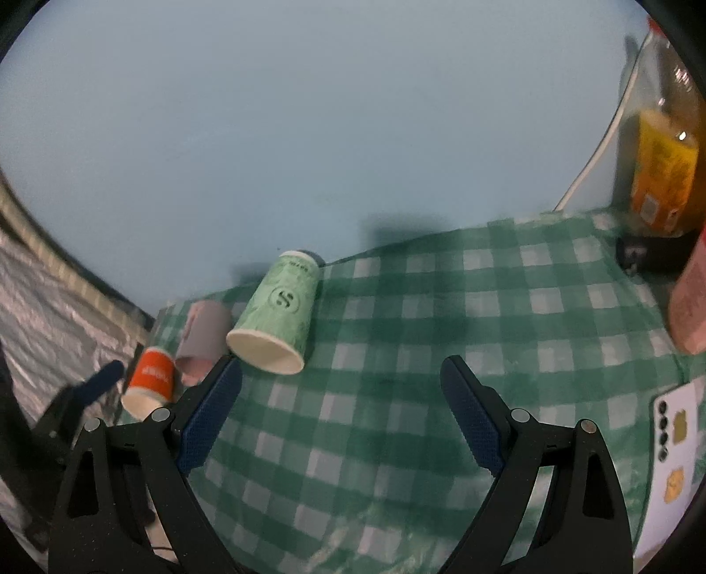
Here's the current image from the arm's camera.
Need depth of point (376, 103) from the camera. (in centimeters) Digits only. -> 20.2
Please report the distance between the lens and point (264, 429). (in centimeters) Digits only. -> 26.2
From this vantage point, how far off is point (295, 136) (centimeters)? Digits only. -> 23.6
